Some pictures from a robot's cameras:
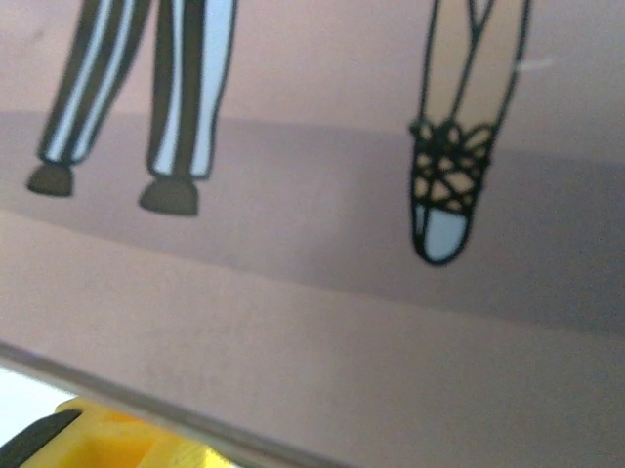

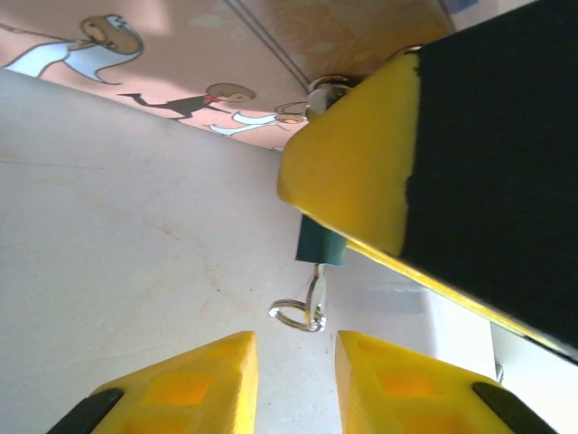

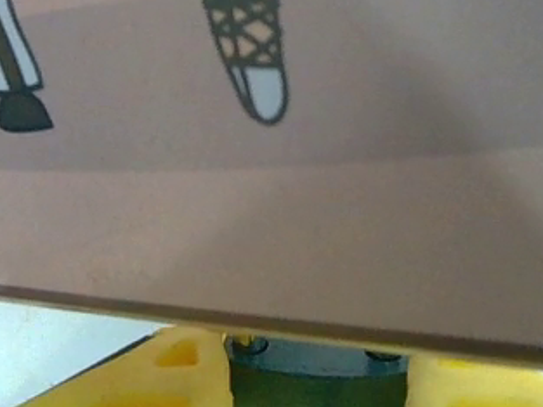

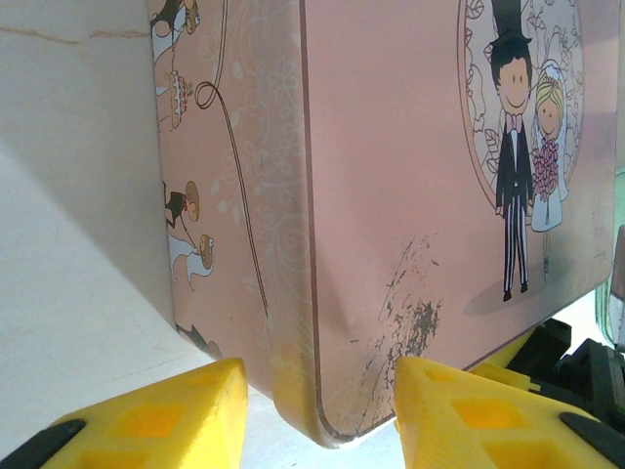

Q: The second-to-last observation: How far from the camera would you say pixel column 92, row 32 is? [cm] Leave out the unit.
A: 4.7
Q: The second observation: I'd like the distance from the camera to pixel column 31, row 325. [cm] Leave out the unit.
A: 8.1
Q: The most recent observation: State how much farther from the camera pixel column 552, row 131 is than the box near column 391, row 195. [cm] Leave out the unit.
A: 6.6
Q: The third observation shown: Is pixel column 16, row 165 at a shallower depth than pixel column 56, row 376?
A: Yes.
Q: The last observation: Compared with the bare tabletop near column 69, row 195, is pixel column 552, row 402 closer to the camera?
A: Yes.
